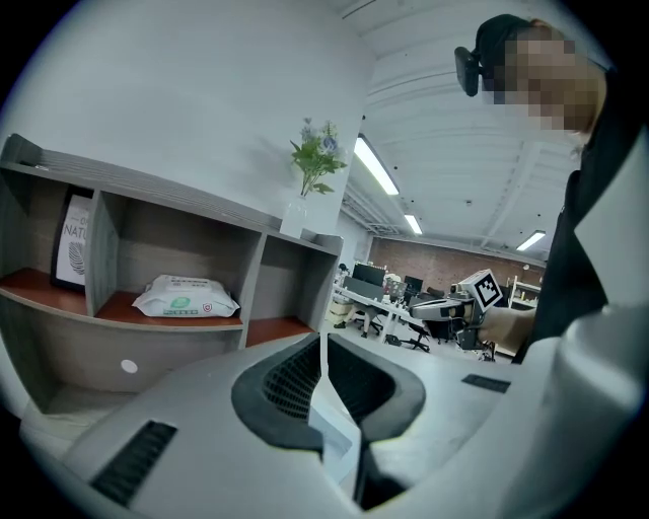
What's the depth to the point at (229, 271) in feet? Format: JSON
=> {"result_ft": 1.2}
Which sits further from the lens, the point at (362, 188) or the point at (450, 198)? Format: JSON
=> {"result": "point at (362, 188)"}
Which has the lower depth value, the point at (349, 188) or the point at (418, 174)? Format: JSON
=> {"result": "point at (418, 174)"}
